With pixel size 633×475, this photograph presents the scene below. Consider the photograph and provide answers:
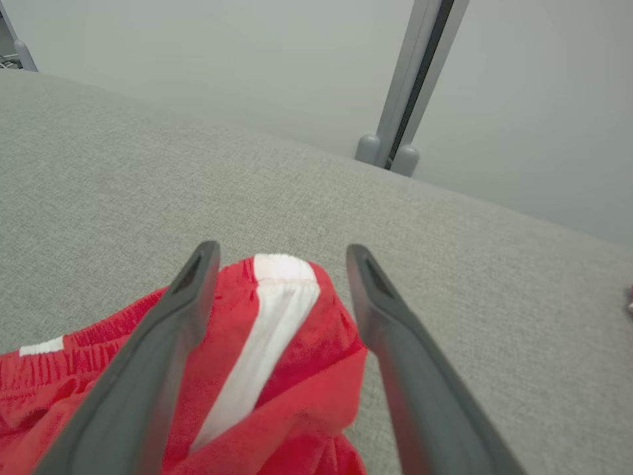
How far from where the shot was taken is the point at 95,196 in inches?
9.49

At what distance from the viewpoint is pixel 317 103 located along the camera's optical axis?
59.3 centimetres

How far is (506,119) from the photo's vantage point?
0.505 meters

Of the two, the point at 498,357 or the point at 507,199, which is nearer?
the point at 498,357

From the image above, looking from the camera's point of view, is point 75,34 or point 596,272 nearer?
point 596,272

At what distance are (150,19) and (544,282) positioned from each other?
767mm

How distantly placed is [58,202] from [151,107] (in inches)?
7.73

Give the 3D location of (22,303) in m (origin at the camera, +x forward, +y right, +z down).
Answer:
(0.176, -0.177, 0.040)

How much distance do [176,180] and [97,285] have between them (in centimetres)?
11.3

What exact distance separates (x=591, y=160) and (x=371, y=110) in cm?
33.4

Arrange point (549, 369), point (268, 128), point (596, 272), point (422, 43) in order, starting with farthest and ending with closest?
point (268, 128) → point (422, 43) → point (596, 272) → point (549, 369)

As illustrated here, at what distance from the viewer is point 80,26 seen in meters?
0.672

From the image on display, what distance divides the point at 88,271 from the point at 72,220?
0.180 feet

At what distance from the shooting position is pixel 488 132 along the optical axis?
528mm

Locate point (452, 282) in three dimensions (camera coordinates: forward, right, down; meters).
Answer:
(0.237, 0.094, 0.031)

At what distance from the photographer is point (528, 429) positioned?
177 mm

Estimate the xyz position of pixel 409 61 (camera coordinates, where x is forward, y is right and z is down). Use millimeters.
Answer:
(499, 139, -268)

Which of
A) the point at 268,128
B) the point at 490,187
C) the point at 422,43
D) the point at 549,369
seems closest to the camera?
the point at 549,369

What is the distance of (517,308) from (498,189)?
1.361ft

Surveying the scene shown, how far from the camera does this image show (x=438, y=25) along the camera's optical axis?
18.29 inches

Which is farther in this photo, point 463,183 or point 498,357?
point 463,183

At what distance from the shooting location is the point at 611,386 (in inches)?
7.98

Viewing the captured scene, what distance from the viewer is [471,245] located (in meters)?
0.271
